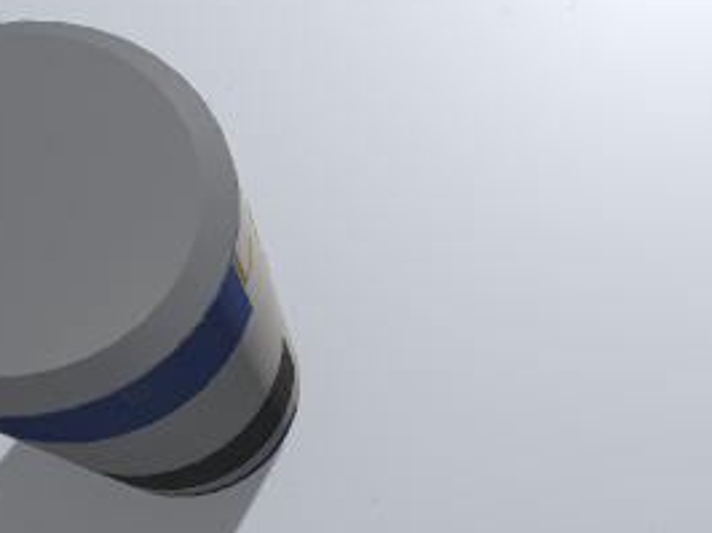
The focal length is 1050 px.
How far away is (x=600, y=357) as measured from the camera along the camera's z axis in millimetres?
266

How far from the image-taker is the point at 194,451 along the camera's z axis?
0.632 feet

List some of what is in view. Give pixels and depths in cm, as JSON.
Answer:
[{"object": "can", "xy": [54, 255], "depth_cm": 13.5}]

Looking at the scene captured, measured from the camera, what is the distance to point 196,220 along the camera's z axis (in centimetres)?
13.6

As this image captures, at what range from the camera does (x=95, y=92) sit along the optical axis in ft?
0.463
